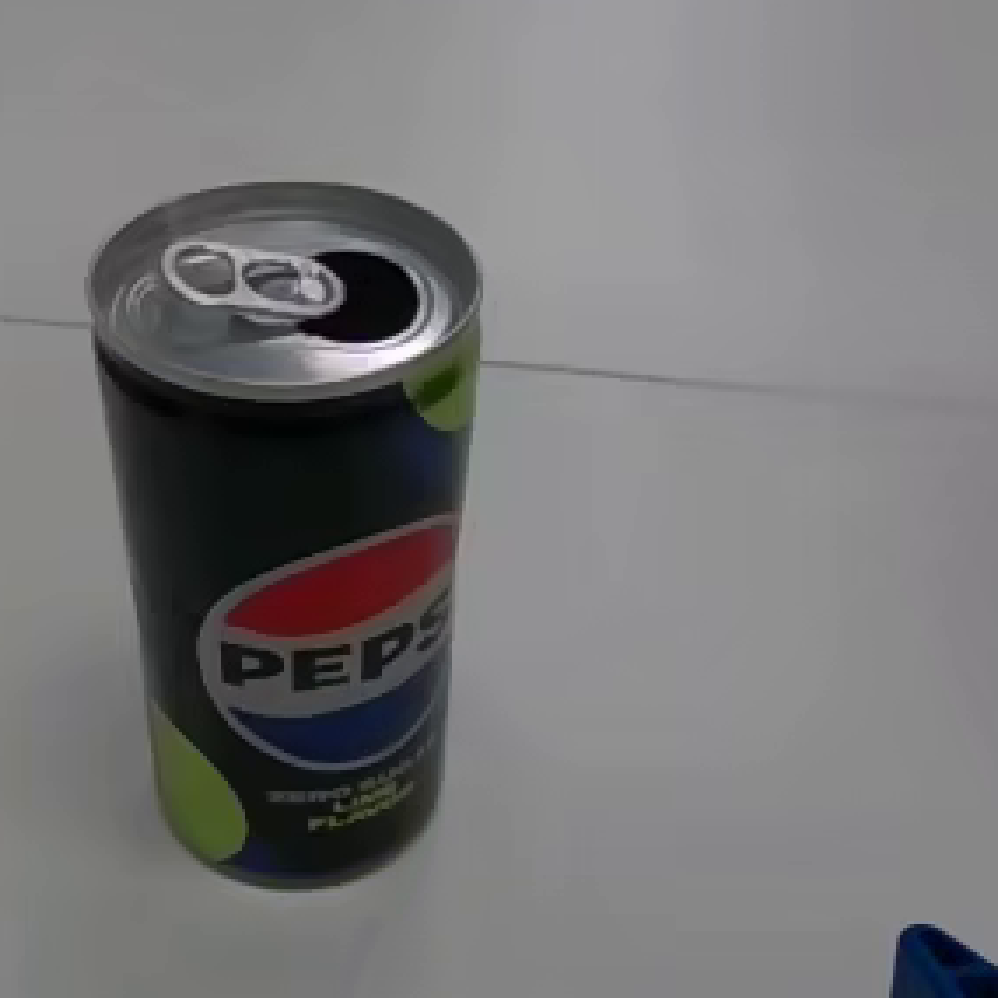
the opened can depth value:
17.9 cm
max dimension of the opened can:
11.5 cm
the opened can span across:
4.7 cm
